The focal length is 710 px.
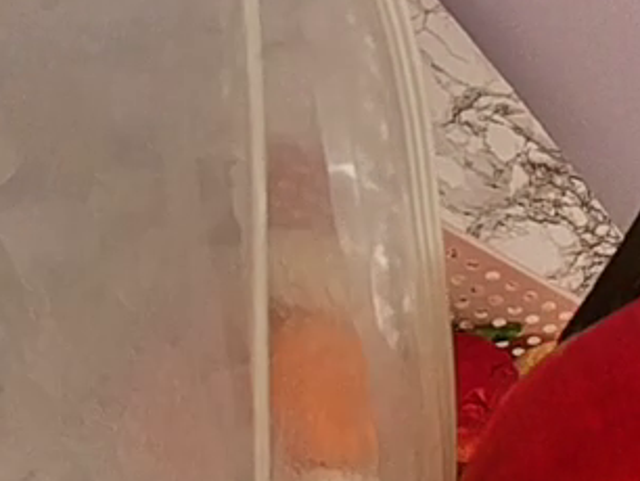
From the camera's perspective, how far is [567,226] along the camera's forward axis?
61.0 cm

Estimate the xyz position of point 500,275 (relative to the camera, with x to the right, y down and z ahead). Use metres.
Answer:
(0.109, 0.022, 0.420)

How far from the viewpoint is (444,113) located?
61.3 cm

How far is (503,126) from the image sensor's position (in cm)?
64.8

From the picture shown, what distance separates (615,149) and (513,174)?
0.14 m

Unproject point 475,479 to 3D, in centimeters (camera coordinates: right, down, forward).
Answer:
(1.8, 2.7, 7.7)

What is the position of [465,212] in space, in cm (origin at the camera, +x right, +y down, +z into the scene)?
(11.5, -2.1, 55.3)

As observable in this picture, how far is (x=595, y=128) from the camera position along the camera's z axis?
0.68 meters

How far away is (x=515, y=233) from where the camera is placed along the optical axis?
56.8 cm

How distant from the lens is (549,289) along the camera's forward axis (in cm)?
42.3

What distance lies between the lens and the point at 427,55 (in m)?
0.66

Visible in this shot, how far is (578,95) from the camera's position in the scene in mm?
685

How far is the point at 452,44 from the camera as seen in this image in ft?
2.27
